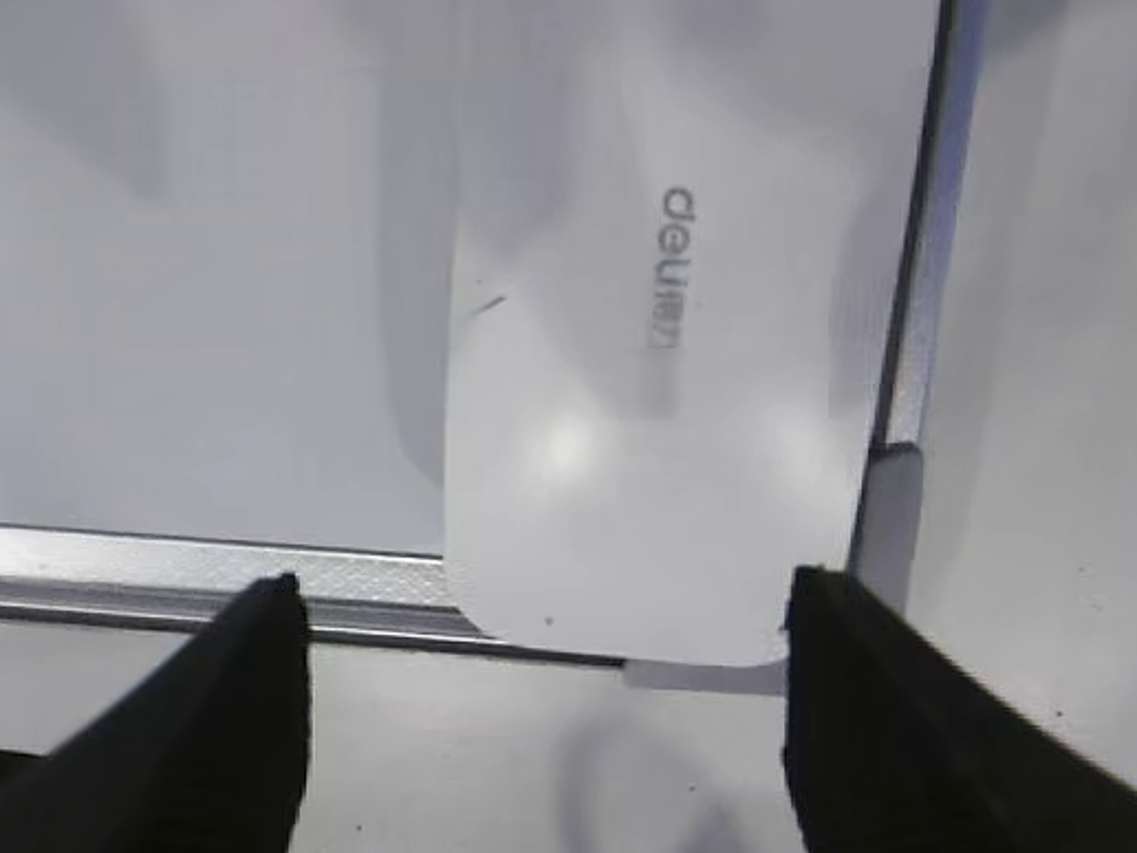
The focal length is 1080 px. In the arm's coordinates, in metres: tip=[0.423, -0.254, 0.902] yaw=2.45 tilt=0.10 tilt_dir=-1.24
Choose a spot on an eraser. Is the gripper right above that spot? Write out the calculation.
Eraser: at (657, 342)
Going straight down, the gripper lands at: (560, 468)
Offset right in the image ≈ 0.014 m
Offset up in the image ≈ 0.019 m
Image right, in the arm's axes = (cos(yaw), sin(yaw)) = (cos(2.45), sin(2.45)) = (-0.770, 0.638)
Image up, in the arm's axes = (-sin(yaw), cos(yaw)) = (-0.638, -0.770)
Move = offset right · image right + offset up · image up = 0.014 · (-0.770, 0.638) + 0.019 · (-0.638, -0.770) = (-0.023, -0.006) m
Target = tip + move = (0.423, -0.254) + (-0.023, -0.006) = (0.400, -0.260) m
Length of the move = √((-0.023)² + (-0.006)²) = 0.024 m
Lined up (within 0.02 m)? 0.024 ≥ 0.02, so no
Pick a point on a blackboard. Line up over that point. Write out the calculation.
Blackboard: at (148, 254)
Going straight down, the gripper lands at: (560, 468)
Offset right in the image ≈ -0.075 m
Offset up in the image ≈ 0.023 m
Image right, in the arm's axes = (cos(yaw), sin(yaw)) = (cos(2.45), sin(2.45)) = (-0.770, 0.638)
Image up, in the arm's axes = (-sin(yaw), cos(yaw)) = (-0.638, -0.770)
Move = offset right · image right + offset up · image up = -0.075 · (-0.770, 0.638) + 0.023 · (-0.638, -0.770) = (0.043, -0.066) m
Target = tip + move = (0.423, -0.254) + (0.043, -0.066) = (0.466, -0.320) m
Length of the move = √(0.043² + (-0.066)²) = 0.079 m
Lined up before moving (within 0.02 m)? 0.079 ≥ 0.02, so no
